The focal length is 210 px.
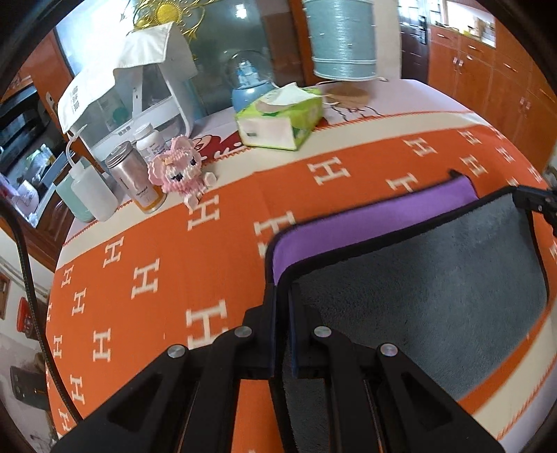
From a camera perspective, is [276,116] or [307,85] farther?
[307,85]

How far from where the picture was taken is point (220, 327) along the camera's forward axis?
18.4 cm

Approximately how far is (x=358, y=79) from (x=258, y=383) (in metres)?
0.483

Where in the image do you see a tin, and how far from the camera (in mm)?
(136, 178), 251 mm

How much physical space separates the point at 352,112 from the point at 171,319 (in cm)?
46.3

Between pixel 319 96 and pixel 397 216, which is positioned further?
pixel 319 96

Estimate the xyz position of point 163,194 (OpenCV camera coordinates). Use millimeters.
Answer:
(-182, -66, 303)

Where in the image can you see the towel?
(418,279)

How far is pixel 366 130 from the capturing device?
313mm

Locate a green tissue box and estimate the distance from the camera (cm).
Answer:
(279, 118), 26.6 cm

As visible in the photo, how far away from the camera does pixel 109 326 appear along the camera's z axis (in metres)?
0.200

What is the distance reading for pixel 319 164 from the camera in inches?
11.10

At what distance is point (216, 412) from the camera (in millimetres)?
42

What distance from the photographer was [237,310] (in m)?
0.191

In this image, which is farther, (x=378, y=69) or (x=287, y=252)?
(x=378, y=69)

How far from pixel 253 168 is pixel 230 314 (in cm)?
20.7

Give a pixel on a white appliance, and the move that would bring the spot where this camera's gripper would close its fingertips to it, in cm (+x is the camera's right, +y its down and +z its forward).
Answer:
[153,87], offset (-24.1, -32.5, 16.0)

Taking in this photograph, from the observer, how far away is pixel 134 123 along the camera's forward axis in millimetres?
315

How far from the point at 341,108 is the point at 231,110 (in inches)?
10.80

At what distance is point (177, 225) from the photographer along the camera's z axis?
269 mm

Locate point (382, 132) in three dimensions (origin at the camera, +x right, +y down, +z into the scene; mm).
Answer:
(182, -179, 306)
